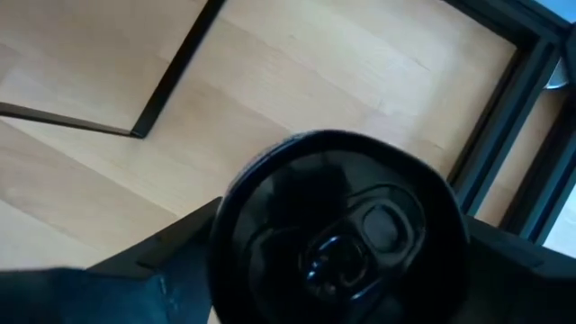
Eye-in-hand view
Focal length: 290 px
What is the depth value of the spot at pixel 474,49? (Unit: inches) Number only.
8.8
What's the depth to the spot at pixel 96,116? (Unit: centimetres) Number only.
20.5
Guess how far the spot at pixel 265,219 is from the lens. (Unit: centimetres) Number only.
7.4
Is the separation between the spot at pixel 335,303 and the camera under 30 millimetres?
No.
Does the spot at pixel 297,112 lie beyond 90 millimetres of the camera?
Yes.
